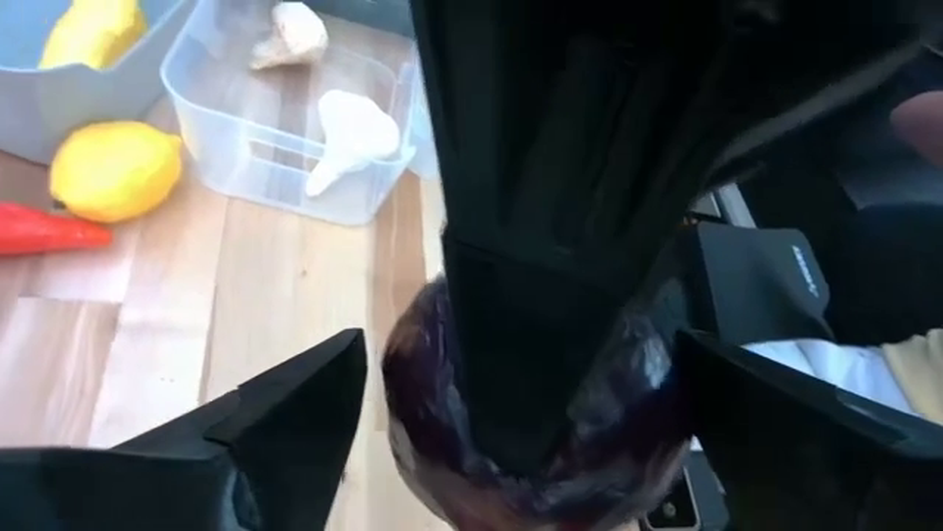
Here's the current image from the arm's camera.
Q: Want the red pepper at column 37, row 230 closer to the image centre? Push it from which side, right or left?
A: left
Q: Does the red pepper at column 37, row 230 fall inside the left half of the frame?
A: yes
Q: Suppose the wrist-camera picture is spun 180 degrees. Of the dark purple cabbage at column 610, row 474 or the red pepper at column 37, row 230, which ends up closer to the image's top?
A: the dark purple cabbage
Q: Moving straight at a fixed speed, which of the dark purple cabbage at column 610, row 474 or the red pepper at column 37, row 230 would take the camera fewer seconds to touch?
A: the dark purple cabbage
